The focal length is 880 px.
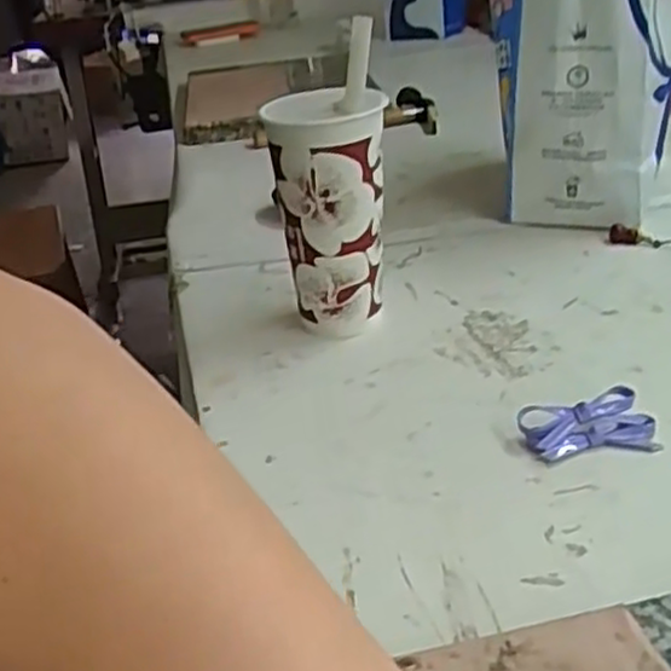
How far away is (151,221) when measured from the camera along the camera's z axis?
2513mm

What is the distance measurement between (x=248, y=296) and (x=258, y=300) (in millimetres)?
10

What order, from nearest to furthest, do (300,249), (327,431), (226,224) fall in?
(327,431), (300,249), (226,224)

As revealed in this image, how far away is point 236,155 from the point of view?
1.129 m

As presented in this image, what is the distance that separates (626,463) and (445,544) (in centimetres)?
12.4

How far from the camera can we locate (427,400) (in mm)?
582

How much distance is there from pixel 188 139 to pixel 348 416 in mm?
706

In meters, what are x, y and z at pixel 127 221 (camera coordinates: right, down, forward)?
(-0.603, -0.329, 2.530)

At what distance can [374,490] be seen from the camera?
0.502 meters

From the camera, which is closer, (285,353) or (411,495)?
(411,495)

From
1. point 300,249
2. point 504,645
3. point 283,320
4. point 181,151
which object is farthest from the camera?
point 181,151

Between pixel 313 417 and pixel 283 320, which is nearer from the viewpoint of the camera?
pixel 313 417

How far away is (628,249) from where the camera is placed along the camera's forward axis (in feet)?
2.519

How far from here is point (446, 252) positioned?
0.794 m

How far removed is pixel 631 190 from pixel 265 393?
383 mm

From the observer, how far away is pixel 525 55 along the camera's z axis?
0.754 m

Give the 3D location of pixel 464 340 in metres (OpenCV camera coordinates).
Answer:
(0.093, 0.003, 0.645)

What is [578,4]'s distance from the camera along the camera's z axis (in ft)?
2.315

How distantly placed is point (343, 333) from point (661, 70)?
14.65 inches

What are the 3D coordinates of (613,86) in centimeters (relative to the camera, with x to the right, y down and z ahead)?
(22.8, -20.4, 72.8)

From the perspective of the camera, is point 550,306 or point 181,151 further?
point 181,151

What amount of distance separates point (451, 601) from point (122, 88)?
80.35 inches

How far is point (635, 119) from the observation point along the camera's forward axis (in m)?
0.742
